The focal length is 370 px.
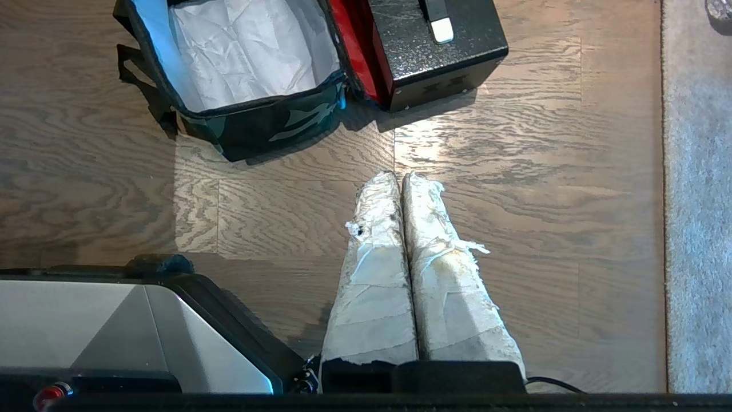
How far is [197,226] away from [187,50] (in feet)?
0.989

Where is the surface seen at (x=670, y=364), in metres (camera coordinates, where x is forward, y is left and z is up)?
(0.618, -0.511, -0.265)

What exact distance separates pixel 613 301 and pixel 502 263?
7.93 inches

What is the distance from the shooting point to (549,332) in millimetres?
622

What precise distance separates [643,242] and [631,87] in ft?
0.878

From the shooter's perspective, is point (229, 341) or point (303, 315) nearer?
point (229, 341)

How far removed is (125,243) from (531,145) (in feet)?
2.355

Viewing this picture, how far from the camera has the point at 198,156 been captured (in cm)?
63.4

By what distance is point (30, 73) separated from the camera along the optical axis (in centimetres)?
64.3

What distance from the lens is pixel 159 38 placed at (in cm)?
49.6

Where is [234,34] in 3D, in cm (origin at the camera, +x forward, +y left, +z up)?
(63.4, 23.3, 30.1)

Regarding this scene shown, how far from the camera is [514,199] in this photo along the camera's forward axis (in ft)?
2.049

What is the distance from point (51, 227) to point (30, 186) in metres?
0.081

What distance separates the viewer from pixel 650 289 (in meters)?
0.624

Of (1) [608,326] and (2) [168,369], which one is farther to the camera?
(1) [608,326]

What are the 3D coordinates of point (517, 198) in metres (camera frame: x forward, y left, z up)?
(0.625, -0.252, 0.015)

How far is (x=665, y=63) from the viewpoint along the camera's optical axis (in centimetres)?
62.3

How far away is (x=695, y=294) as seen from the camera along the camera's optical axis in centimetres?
62.4

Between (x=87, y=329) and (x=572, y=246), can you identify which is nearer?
(x=87, y=329)

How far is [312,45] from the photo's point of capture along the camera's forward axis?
1.952 ft

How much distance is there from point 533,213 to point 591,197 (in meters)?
0.104
